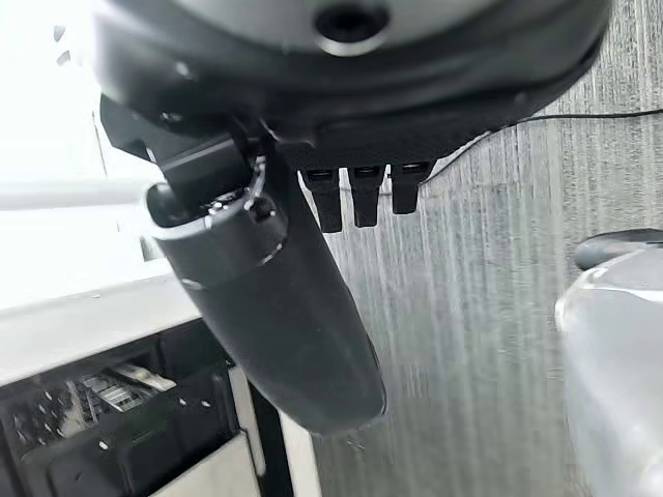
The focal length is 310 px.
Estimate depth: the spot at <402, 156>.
roughly 7.5 centimeters
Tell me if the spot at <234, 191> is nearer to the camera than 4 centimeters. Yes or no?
no
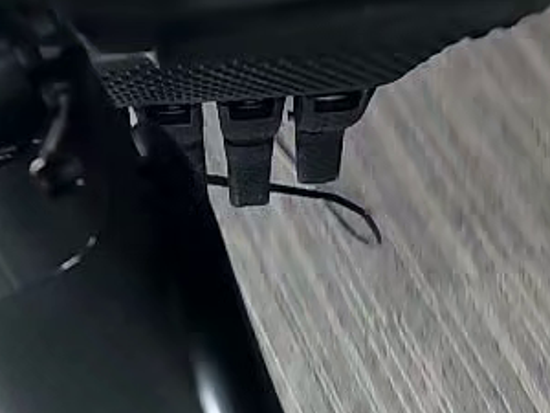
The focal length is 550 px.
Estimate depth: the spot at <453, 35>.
roughly 6.8 centimeters
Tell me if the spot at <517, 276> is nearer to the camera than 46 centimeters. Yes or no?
no
